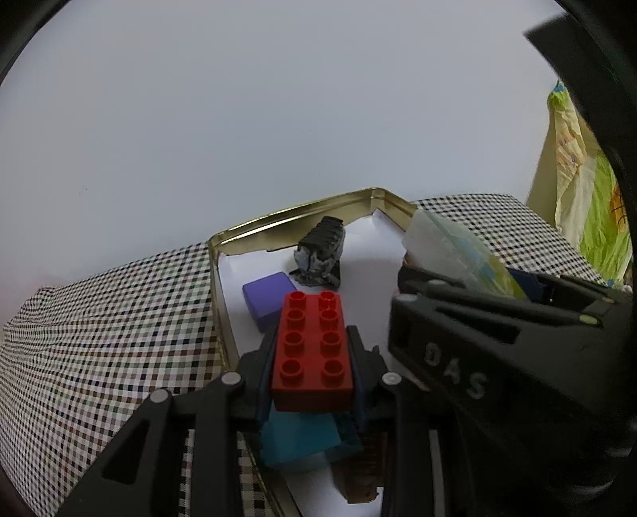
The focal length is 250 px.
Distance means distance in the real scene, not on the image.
The direct distance between the spot at pixel (198,286) and the spot at pixel (324,234) works out to 145 millimeters.
For the spot at pixel (244,113) versus the spot at pixel (378,402), closer to the camera is the spot at pixel (378,402).
From where the picture was taken, the spot at pixel (123,292) is about 244 millimeters away.
Measured point to point, the spot at pixel (512,196) and the spot at pixel (429,207) are 238 millimeters apart.
Of the spot at pixel (324,234) and the spot at pixel (198,286), the one with the larger depth is the spot at pixel (198,286).
The segment joining the spot at pixel (378,402) and the spot at pixel (244,113) has a length of 282 millimeters.
The scene depth at the spot at pixel (512,196) is 340 millimeters.
The spot at pixel (429,207) is at a depth of 313 millimeters.
